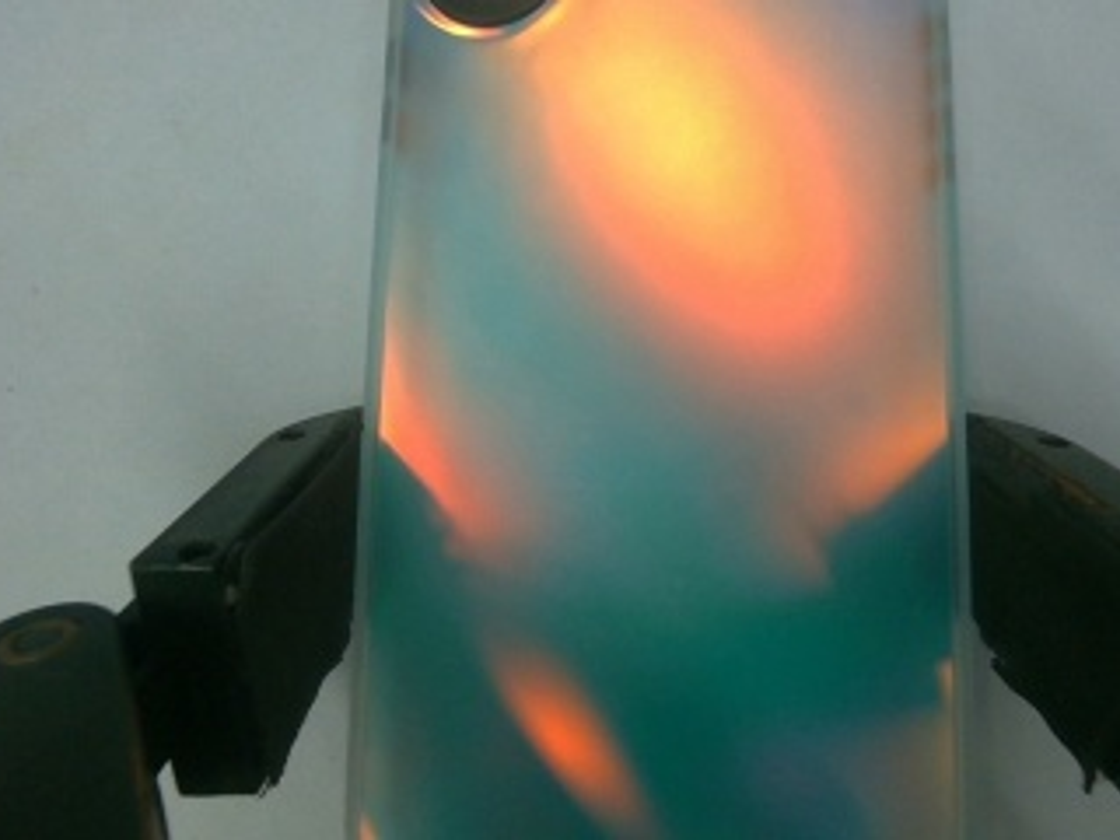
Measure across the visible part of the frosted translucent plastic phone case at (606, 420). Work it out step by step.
Real size ≈ 6.6 cm
Opposite edges: (372, 420), (946, 420)
Apparent size = 946 − 372 = 574 px
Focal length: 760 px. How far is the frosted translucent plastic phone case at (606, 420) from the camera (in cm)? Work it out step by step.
Distance = focal length × real size / apparent size = 760 × 6.6 / 574 = 8.7 cm
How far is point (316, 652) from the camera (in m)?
0.08
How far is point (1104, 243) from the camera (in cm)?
10.7
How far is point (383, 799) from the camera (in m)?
0.08
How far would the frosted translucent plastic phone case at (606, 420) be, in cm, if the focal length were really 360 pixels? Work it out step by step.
Distance = focal length × real size / apparent size = 360 × 6.6 / 574 = 4.1 cm
